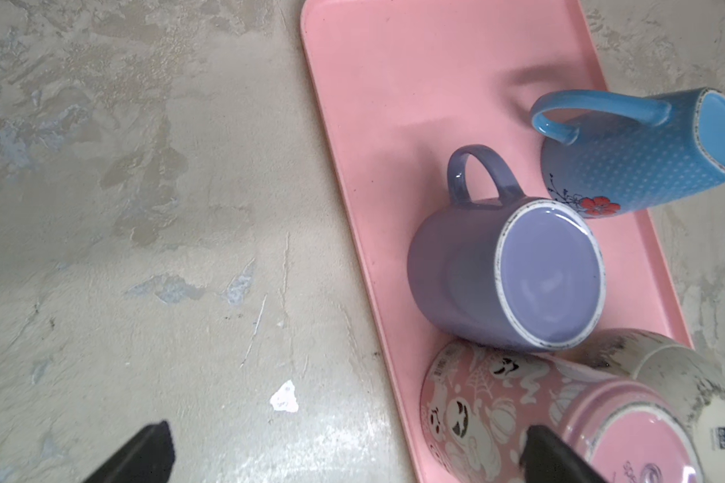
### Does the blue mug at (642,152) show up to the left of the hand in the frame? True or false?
false

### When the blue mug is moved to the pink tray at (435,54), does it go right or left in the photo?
left

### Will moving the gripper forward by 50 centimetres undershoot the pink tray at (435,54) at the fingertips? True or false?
false

